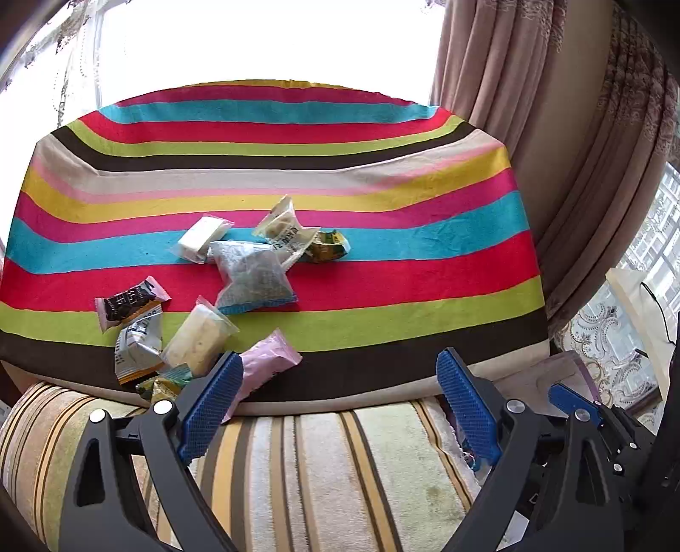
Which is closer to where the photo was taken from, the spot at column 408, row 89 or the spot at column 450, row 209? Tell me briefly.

It's the spot at column 450, row 209.

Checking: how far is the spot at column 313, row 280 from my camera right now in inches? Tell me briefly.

The depth is 11.1 inches.

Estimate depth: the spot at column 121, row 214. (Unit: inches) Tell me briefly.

Roughly 11.8 inches.

